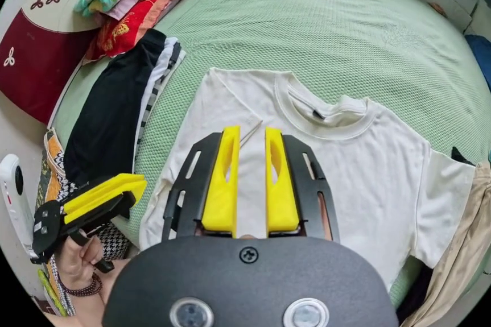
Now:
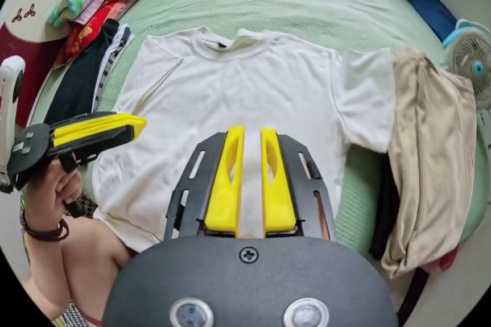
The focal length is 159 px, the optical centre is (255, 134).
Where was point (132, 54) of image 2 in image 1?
[184, 84]
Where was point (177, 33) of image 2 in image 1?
[251, 71]
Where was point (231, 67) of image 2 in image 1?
[330, 154]
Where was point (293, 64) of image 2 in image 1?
[392, 159]
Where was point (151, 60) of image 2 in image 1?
[216, 110]
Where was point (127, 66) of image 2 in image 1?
[180, 106]
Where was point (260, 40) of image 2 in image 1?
[364, 116]
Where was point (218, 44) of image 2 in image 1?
[314, 110]
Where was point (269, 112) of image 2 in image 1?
[361, 221]
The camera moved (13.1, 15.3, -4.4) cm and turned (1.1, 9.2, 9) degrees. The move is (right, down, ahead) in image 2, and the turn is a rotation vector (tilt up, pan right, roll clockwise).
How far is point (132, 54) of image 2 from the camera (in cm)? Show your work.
In image 1: (184, 84)
Lens distortion: too large to triangulate
Depth ~ 33.7 cm
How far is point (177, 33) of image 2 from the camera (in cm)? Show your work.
In image 1: (251, 71)
Lens distortion: too large to triangulate
Depth ~ 34.2 cm
